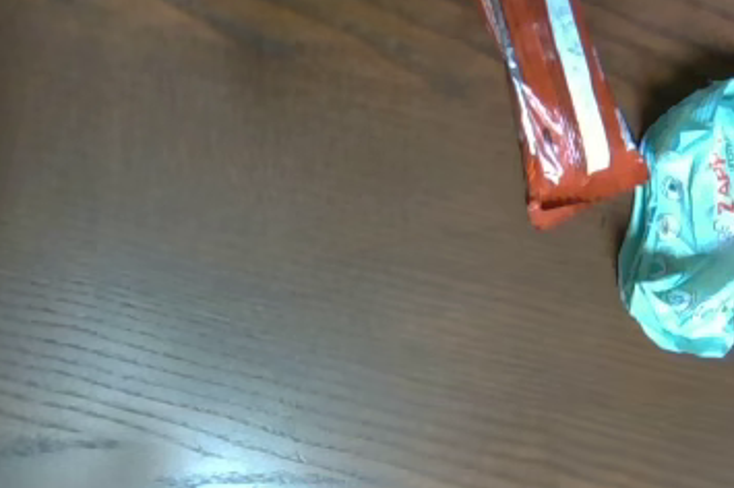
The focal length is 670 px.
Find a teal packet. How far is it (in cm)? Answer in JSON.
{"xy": [701, 216], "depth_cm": 27.5}
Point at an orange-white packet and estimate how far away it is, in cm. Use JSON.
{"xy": [582, 156], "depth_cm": 27.3}
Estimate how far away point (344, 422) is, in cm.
32.1
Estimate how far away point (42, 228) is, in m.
0.290
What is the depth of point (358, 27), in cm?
28.2
